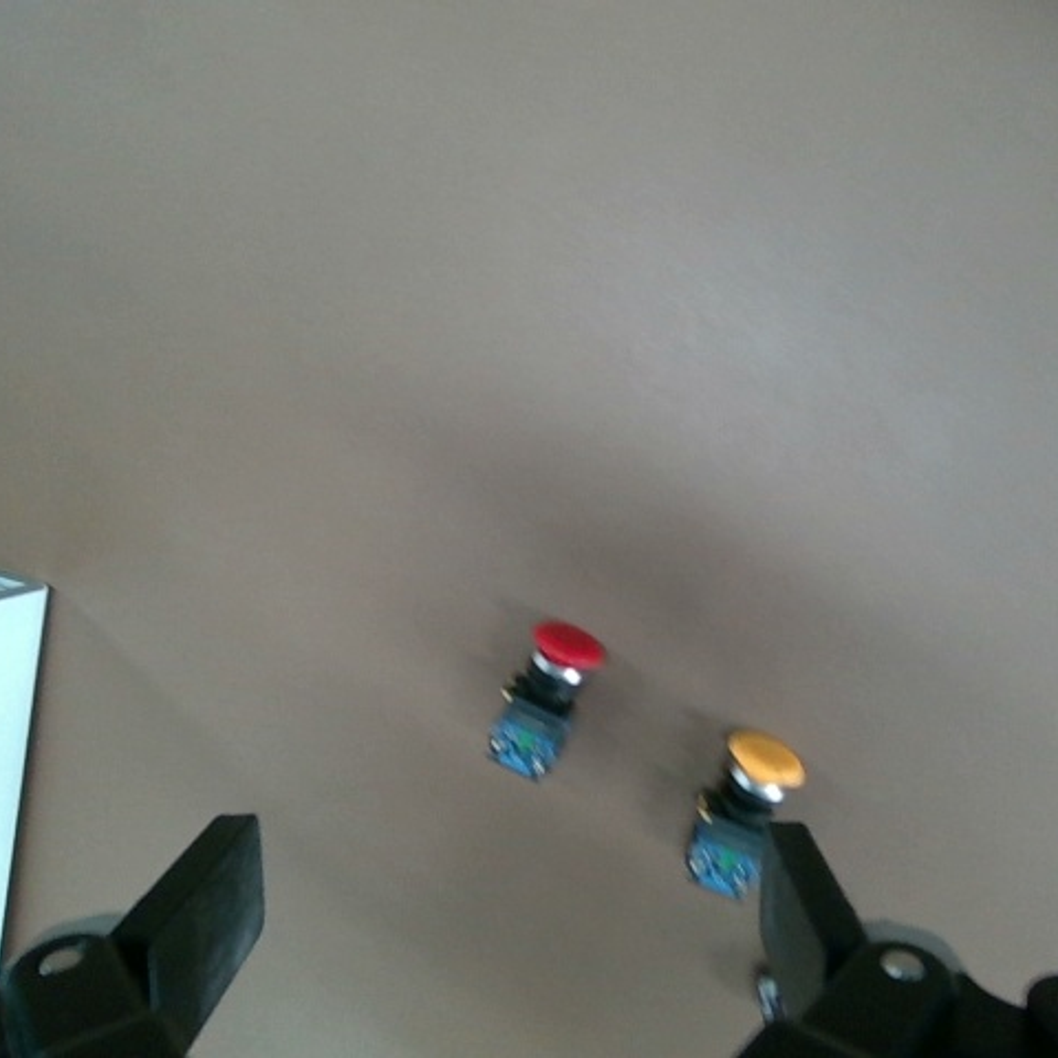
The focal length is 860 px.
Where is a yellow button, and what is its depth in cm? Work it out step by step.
Pixel: (763, 759)
Edges: (727, 741), (804, 780)
Size in pixels = sqrt((804 - 727)^2 + (780 - 741)^2) = 86 px
Real size ≈ 4.2 cm
Depth = focal length * real size / size in pixels = 860 * 4.2 / 86 = 42.0 cm
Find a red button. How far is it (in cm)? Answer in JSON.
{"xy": [563, 644], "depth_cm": 44.2}
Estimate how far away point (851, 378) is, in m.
0.422
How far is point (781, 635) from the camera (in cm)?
44.5
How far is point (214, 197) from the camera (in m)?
0.466
